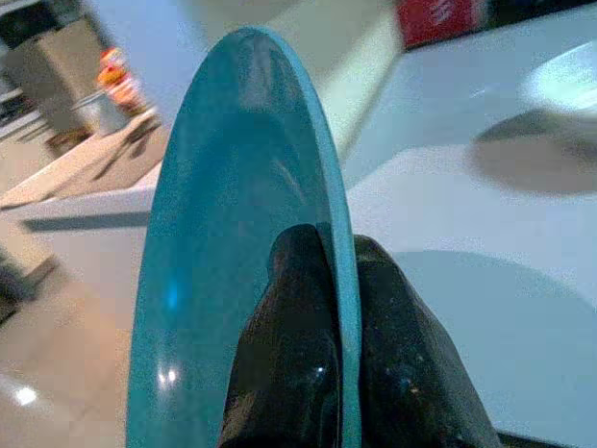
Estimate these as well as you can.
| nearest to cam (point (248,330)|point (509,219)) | point (248,330) |
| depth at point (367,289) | 0.067 meters |
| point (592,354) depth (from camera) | 0.210 meters |
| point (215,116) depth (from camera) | 0.170 meters |
